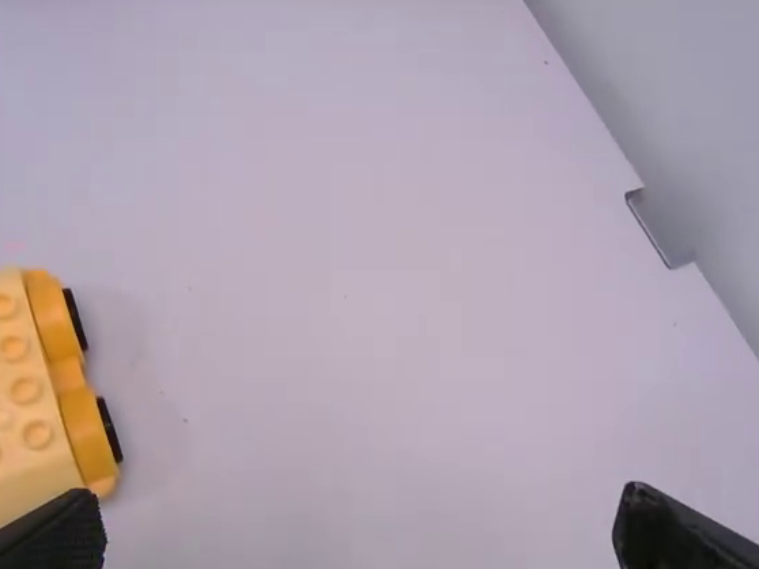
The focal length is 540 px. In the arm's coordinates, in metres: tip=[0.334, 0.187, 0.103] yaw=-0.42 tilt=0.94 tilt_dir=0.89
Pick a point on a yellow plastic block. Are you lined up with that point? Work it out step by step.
Yellow plastic block: pixel (12, 453)
Spot straight below the gripper: (242, 548)
Offset right in the image ~ -0.080 m
Offset up in the image ~ 0.025 m
Image right, in the arm's axes = (cos(yaw), sin(yaw)) = (cos(-0.42), sin(-0.42)) = (0.913, -0.408)
Image up, in the arm's axes = (-sin(yaw), cos(yaw)) = (0.408, 0.913)
Move = offset right * image right + offset up * image up = -0.080 * (0.913, -0.408) + 0.025 * (0.408, 0.913) = (-0.063, 0.055) m
Goal = tip + move = (0.334, 0.187) + (-0.063, 0.055) = (0.271, 0.242) m
Length of the move = sqrt((-0.063)**2 + 0.055**2) = 0.084 m
Lined up (within 0.02 m)? 0.084 >= 0.02, so no
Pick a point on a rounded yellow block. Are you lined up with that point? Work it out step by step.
Rounded yellow block: pixel (94, 456)
Spot straight below the gripper: (242, 548)
Offset right in the image ~ -0.057 m
Offset up in the image ~ 0.028 m
Image right, in the arm's axes = (cos(yaw), sin(yaw)) = (cos(-0.42), sin(-0.42)) = (0.913, -0.408)
Image up, in the arm's axes = (-sin(yaw), cos(yaw)) = (0.408, 0.913)
Move = offset right * image right + offset up * image up = -0.057 * (0.913, -0.408) + 0.028 * (0.408, 0.913) = (-0.041, 0.049) m
Goal = tip + move = (0.334, 0.187) + (-0.041, 0.049) = (0.293, 0.236) m
Length of the move = sqrt((-0.041)**2 + 0.049**2) = 0.064 m
Lined up (within 0.02 m)? 0.064 >= 0.02, so no
